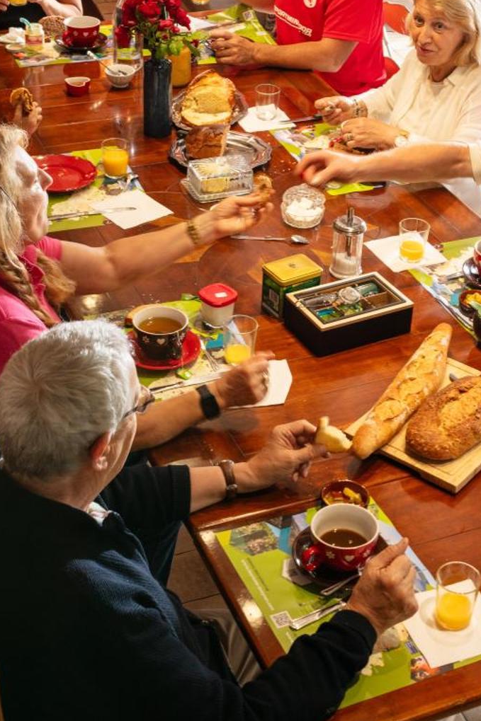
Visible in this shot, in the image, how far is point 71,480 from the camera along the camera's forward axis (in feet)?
6.04

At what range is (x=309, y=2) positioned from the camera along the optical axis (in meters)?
3.94

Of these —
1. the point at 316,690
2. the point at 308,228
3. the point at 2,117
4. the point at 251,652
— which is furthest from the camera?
the point at 2,117

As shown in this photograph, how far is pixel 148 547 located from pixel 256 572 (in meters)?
0.49

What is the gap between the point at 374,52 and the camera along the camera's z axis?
3980 millimetres

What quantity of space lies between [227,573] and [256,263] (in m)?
0.98

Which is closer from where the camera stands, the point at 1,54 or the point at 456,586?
the point at 456,586

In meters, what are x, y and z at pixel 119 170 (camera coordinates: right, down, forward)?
(-0.32, -0.50, 3.22)

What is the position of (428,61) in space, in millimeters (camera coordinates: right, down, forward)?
(535, -851, 3356)

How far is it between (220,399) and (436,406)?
42cm

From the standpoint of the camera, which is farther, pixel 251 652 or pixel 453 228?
pixel 453 228

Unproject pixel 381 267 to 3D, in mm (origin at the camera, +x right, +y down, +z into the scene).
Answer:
(335, -219, 2859)

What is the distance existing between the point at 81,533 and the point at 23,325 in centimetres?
64

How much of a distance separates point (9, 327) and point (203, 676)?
810 millimetres

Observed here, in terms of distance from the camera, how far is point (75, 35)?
3.98m

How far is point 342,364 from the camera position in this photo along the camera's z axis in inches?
101

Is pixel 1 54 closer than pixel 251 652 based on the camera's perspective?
No

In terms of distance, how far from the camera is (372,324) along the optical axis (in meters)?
2.59

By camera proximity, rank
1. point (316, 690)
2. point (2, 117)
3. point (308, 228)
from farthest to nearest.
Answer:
point (2, 117)
point (308, 228)
point (316, 690)

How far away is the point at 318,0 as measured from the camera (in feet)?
12.8

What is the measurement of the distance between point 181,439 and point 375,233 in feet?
2.94

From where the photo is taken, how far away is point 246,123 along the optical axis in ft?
11.6

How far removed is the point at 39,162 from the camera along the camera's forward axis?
3.26 m
